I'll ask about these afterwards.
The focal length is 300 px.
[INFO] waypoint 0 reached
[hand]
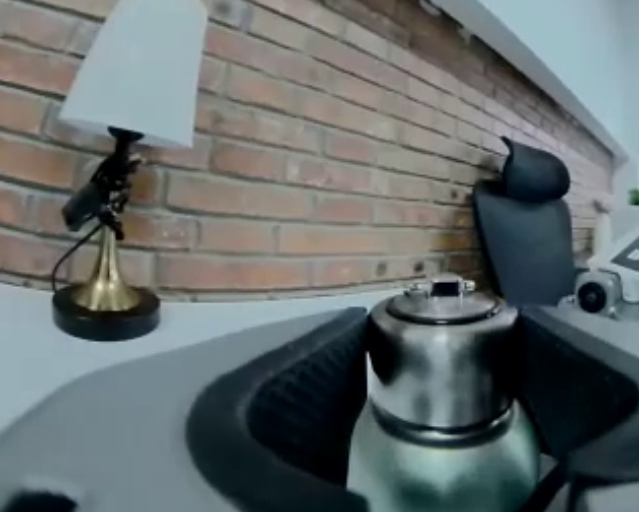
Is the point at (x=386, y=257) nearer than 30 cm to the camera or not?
no
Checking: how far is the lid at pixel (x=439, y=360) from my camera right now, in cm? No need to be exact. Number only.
9
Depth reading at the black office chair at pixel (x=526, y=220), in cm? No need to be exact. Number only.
71
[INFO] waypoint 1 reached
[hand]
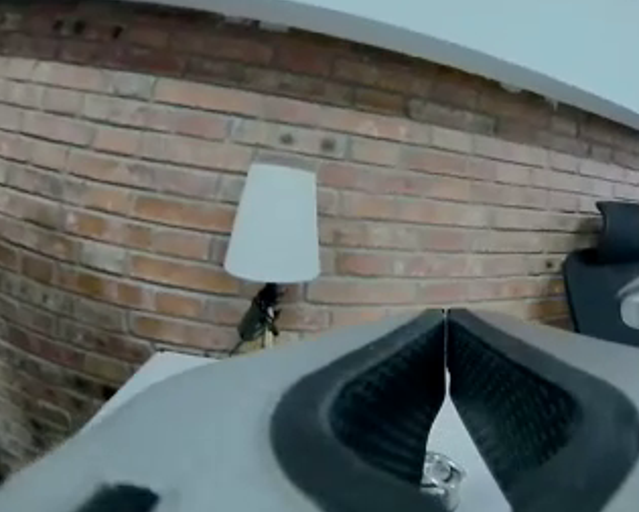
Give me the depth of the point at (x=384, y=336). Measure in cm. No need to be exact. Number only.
9
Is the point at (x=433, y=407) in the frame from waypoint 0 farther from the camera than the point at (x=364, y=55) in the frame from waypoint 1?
no
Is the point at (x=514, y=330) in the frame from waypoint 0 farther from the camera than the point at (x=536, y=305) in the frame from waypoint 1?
no
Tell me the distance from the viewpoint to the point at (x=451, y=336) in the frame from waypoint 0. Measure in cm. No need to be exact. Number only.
8
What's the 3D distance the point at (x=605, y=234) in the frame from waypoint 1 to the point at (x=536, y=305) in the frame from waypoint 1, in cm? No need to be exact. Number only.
27
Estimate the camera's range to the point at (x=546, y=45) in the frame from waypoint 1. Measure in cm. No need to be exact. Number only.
45
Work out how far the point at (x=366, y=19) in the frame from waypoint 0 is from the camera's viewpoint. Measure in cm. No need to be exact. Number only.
53
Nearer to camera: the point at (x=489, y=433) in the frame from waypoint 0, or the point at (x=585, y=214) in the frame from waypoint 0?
point at (x=489, y=433) in the frame from waypoint 0
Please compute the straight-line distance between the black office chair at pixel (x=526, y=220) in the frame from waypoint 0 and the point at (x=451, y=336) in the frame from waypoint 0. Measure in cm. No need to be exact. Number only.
82
